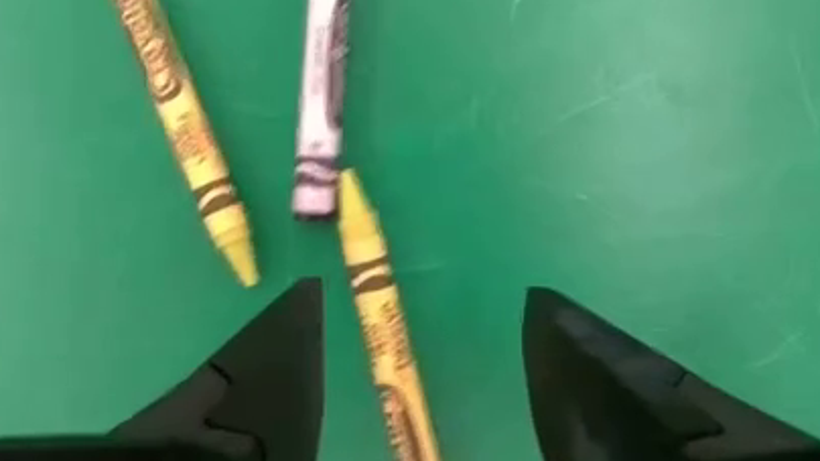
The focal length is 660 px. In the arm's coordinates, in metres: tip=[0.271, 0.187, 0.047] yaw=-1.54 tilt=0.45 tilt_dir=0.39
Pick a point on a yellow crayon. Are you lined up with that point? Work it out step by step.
Yellow crayon: at (390, 358)
Going straight down, the gripper lands at: (440, 298)
Gap right in the image ≈ -0.009 m
Gap up in the image ≈ -0.012 m
Image right, in the arm's axes = (cos(yaw), sin(yaw)) = (cos(-1.54), sin(-1.54)) = (0.031, -1.000)
Image up, in the arm's axes = (-sin(yaw), cos(yaw)) = (1.000, 0.031)
Move = gap right × image right + gap up × image up = -0.009 × (0.031, -1.000) + (-0.012) × (1.000, 0.031) = (-0.012, 0.009) m
Goal = tip + move = (0.271, 0.187) + (-0.012, 0.009) = (0.259, 0.196) m
Distance to move = √((-0.012)² + 0.009²) = 0.015 m
Lined up (within 0.02 m)? 0.015 < 0.02, so yes
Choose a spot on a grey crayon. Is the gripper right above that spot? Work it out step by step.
Grey crayon: at (325, 29)
Going straight down, the gripper lands at: (440, 298)
Gap right in the image ≈ -0.022 m
Gap up in the image ≈ 0.055 m
Image right, in the arm's axes = (cos(yaw), sin(yaw)) = (cos(-1.54), sin(-1.54)) = (0.031, -1.000)
Image up, in the arm's axes = (-sin(yaw), cos(yaw)) = (1.000, 0.031)
Move = gap right × image right + gap up × image up = -0.022 × (0.031, -1.000) + 0.055 × (1.000, 0.031) = (0.054, 0.024) m
Goal = tip + move = (0.271, 0.187) + (0.054, 0.024) = (0.325, 0.211) m
Distance to move = √(0.054² + 0.024²) = 0.059 m
Lined up (within 0.02 m)? 0.059 ≥ 0.02, so no
